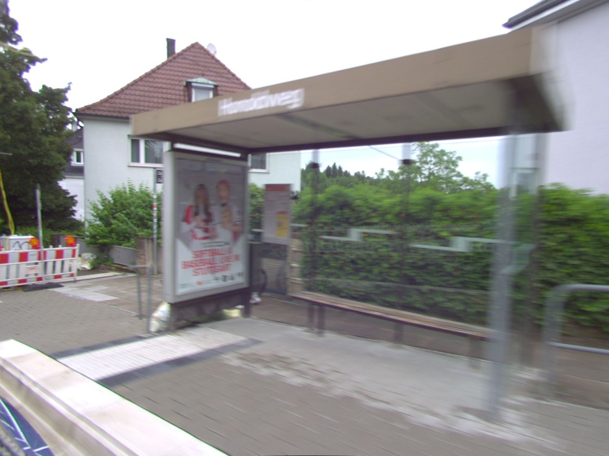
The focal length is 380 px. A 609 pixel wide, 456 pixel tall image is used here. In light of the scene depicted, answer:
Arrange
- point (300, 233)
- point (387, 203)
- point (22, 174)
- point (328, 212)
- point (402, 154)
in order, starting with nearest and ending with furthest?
1. point (402, 154)
2. point (387, 203)
3. point (328, 212)
4. point (300, 233)
5. point (22, 174)

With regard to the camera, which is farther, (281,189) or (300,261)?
(300,261)

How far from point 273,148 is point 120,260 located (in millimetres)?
9908

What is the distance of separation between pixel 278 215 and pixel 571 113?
350 cm

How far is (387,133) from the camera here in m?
4.32

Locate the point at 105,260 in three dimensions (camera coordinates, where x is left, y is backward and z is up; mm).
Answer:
(7146, -13778, -1153)

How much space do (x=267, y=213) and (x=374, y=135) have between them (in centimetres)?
192

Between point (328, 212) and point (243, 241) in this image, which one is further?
point (328, 212)

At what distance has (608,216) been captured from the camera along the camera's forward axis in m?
4.75

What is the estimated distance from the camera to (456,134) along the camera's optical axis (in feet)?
13.0

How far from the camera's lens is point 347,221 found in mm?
6998

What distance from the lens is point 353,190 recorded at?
23.4ft

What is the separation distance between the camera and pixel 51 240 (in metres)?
17.7

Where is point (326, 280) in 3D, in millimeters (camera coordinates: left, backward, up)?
(-417, -7271, -984)

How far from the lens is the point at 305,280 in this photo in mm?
7700

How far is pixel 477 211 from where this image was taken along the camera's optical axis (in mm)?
5639

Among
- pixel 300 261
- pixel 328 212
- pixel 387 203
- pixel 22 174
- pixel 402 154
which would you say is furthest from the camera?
pixel 22 174

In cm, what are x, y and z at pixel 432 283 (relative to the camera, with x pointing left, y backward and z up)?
(-207, -611, -88)

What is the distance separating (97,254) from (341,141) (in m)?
11.8

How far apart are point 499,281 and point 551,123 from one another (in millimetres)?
2958

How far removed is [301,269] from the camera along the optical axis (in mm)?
7726

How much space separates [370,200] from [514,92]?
443cm

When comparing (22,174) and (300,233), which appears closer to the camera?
(300,233)
